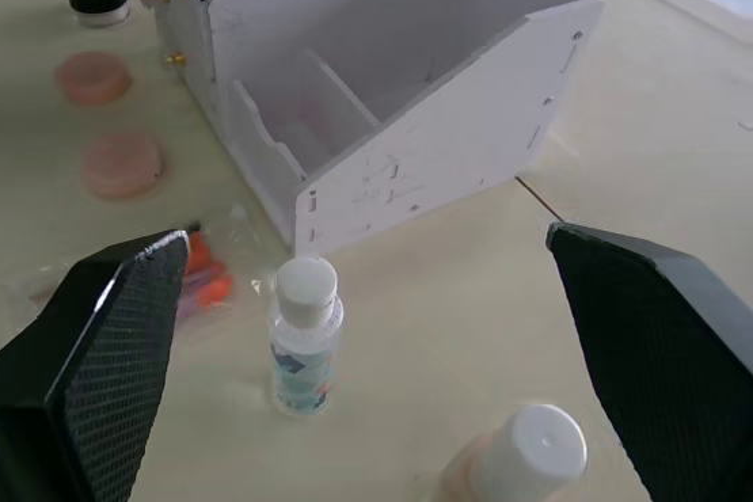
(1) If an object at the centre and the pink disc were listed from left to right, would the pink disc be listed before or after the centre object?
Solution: before
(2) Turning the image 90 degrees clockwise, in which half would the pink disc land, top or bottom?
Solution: top
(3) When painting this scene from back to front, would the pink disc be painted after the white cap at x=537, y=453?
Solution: no
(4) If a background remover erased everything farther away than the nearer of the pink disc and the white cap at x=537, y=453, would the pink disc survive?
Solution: no
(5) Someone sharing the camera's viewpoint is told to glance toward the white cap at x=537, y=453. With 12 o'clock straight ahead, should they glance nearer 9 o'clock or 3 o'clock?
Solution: 3 o'clock
